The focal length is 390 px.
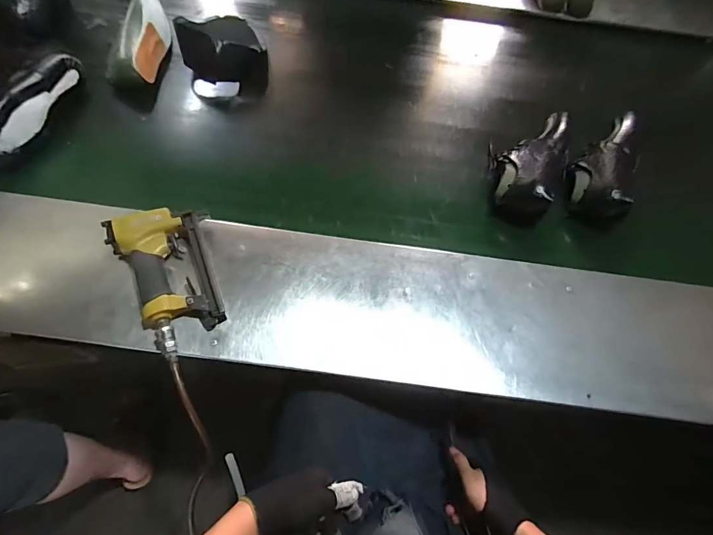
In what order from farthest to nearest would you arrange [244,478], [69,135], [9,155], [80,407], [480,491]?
[80,407] > [69,135] > [9,155] > [244,478] > [480,491]

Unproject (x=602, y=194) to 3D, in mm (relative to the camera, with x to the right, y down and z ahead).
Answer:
(430, -128, 688)

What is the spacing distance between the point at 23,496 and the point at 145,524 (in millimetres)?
445

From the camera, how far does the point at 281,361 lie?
1.722ft

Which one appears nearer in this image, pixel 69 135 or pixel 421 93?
pixel 69 135

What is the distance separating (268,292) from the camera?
0.57 m

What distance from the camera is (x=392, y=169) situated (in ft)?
2.35

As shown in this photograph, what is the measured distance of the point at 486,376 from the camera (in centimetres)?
54.2

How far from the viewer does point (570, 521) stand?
114.0cm

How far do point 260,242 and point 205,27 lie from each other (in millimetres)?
612

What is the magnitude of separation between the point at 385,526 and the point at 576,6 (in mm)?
1208

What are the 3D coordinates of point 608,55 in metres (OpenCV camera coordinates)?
(0.777, -0.655, 1.223)

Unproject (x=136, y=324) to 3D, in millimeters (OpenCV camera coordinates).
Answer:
(-310, 80, 532)

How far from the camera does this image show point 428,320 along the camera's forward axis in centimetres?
57.5

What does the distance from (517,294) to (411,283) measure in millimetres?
164

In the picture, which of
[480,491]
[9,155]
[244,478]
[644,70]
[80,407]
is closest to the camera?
[480,491]

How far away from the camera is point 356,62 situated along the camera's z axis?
52.69 inches

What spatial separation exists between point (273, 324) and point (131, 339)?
0.647 feet

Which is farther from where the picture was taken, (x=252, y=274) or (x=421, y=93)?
(x=421, y=93)

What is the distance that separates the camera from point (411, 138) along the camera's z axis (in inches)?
30.09

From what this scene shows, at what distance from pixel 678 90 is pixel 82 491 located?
190.3 centimetres

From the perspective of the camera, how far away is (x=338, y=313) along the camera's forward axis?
571 millimetres
